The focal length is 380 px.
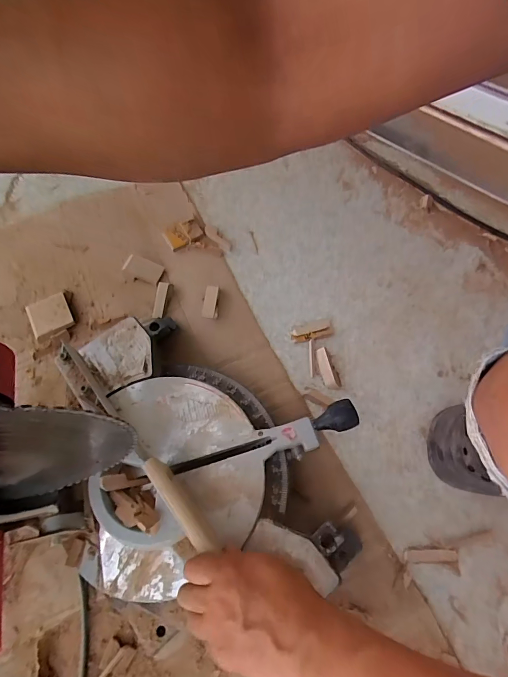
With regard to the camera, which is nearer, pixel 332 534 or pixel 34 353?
pixel 332 534

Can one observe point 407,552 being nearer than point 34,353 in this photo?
Yes

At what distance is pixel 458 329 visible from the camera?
2.086ft

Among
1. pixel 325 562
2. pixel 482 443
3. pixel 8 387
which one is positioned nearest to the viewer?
pixel 482 443

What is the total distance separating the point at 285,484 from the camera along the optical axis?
484mm

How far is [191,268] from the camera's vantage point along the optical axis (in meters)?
0.69

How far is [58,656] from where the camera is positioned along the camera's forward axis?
44.7 cm

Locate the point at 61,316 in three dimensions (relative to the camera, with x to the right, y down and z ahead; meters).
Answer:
(-0.324, -0.037, 0.637)

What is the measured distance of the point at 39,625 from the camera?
459 millimetres

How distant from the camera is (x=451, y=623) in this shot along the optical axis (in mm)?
457

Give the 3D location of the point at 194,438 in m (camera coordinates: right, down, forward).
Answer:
(-0.077, 0.128, 0.486)

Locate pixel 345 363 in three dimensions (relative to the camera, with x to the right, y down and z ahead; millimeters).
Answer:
(149, 40, 616)

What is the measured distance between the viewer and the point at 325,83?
0.674ft

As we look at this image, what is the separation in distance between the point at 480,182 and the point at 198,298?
627mm

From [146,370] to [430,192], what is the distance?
25.69 inches

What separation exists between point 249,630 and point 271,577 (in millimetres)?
41

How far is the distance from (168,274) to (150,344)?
190mm

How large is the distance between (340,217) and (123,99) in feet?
2.05

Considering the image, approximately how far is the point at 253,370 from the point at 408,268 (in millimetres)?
352

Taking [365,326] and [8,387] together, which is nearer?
[8,387]

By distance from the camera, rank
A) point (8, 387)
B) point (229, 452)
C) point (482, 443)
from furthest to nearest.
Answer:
point (229, 452)
point (8, 387)
point (482, 443)

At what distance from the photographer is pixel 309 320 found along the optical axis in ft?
2.12

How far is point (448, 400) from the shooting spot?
1.888 feet
